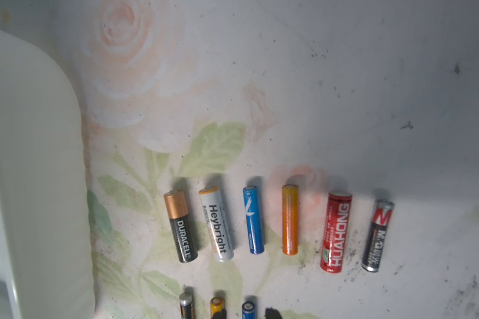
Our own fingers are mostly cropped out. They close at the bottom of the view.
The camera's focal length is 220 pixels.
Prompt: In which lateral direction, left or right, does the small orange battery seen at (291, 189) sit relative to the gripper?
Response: Right

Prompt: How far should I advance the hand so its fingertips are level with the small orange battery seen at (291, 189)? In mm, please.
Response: 61 millimetres

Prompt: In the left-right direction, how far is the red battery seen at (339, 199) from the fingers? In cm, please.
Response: Right: 5.8 centimetres

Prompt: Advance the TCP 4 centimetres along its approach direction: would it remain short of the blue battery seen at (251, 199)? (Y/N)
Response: Y

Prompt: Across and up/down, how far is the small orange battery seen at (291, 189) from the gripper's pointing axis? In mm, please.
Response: Right: 31 millimetres, up: 27 millimetres

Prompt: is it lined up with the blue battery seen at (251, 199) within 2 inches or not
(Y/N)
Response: Y

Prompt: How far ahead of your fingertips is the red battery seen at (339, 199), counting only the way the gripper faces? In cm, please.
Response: 5.3 centimetres

